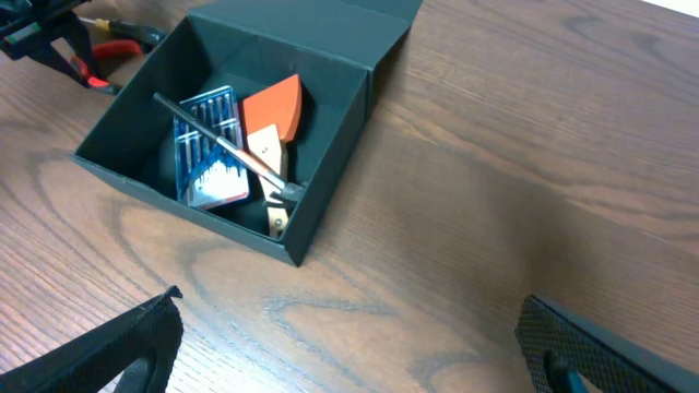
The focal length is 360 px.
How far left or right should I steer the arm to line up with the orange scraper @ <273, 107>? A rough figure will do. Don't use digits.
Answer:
Seventy-six millimetres to the left.
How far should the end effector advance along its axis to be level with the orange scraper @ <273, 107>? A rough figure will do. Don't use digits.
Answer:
Two hundred ninety-four millimetres.
